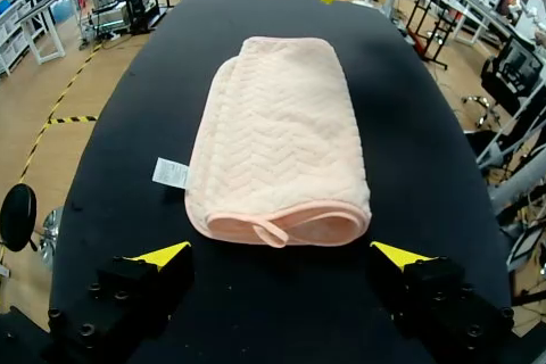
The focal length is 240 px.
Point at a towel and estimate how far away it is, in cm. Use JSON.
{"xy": [275, 180], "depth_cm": 24.0}
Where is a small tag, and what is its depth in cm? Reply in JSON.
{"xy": [170, 174], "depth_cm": 26.7}
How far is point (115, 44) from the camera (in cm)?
168.0
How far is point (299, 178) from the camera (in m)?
0.240
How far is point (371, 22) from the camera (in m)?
0.600
